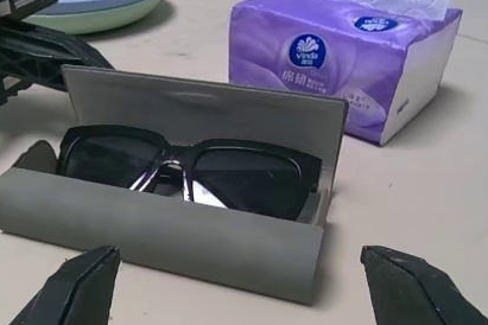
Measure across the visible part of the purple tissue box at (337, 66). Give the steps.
True size: about 14.6 cm
Opposite edges: (229, 53), (440, 79)
Size in pixels = sqrt((440 - 229)^2 + (79 - 53)^2) = 213 px
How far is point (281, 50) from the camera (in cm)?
30.0
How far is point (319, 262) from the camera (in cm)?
21.5
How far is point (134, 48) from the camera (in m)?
0.429
